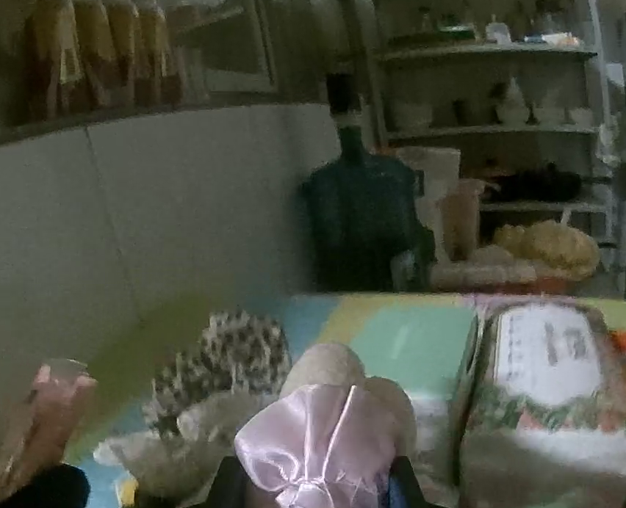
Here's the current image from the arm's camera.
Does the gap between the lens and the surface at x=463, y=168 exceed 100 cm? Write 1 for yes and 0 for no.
1

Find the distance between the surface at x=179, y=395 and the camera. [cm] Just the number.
26.0

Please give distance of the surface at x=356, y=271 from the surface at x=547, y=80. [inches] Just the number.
60.2

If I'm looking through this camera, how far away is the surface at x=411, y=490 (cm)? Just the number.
9.0

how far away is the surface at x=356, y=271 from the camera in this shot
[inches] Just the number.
41.7

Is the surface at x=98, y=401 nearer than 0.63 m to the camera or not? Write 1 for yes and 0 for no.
1

